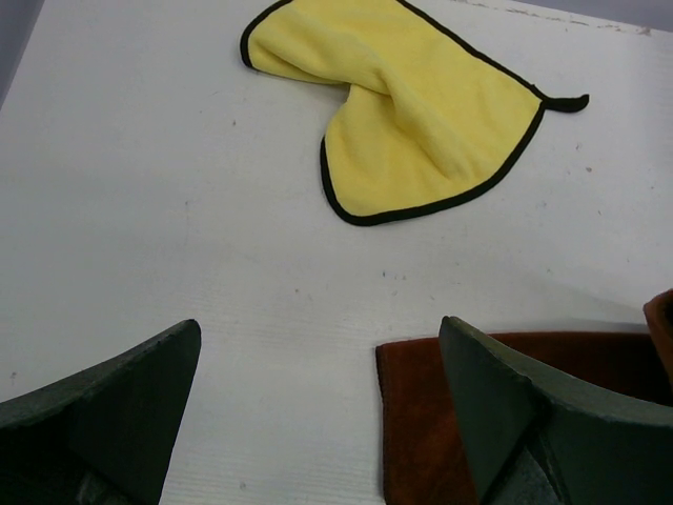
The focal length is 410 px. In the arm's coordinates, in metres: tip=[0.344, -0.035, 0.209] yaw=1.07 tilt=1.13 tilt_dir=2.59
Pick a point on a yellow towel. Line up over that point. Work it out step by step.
Yellow towel: pixel (435, 121)
Going straight down, the gripper lands at: (306, 354)
Error right in the image ≈ 0.114 m
Error up in the image ≈ 0.210 m
Image right, in the arm's axes = (cos(yaw), sin(yaw)) = (cos(1.07), sin(1.07)) = (0.480, 0.877)
Image up, in the arm's axes = (-sin(yaw), cos(yaw)) = (-0.877, 0.480)
Move = error right · image right + error up · image up = 0.114 · (0.480, 0.877) + 0.210 · (-0.877, 0.480) = (-0.129, 0.201) m
Goal = tip + move = (0.344, -0.035) + (-0.129, 0.201) = (0.215, 0.166) m
Length of the move = √((-0.129)² + 0.201²) = 0.239 m
Lined up before moving (within 0.02 m)? 0.239 ≥ 0.02, so no
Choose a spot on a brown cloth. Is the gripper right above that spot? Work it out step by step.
Brown cloth: pixel (426, 472)
Going straight down, the gripper lands at: (306, 354)
Error right in the image ≈ 0.093 m
Error up in the image ≈ -0.089 m
Image right, in the arm's axes = (cos(yaw), sin(yaw)) = (cos(1.07), sin(1.07)) = (0.480, 0.877)
Image up, in the arm's axes = (-sin(yaw), cos(yaw)) = (-0.877, 0.480)
Move = error right · image right + error up · image up = 0.093 · (0.480, 0.877) + (-0.089) · (-0.877, 0.480) = (0.123, 0.039) m
Goal = tip + move = (0.344, -0.035) + (0.123, 0.039) = (0.467, 0.004) m
Length of the move = √(0.123² + 0.039²) = 0.129 m
Lined up (within 0.02 m)? 0.129 ≥ 0.02, so no
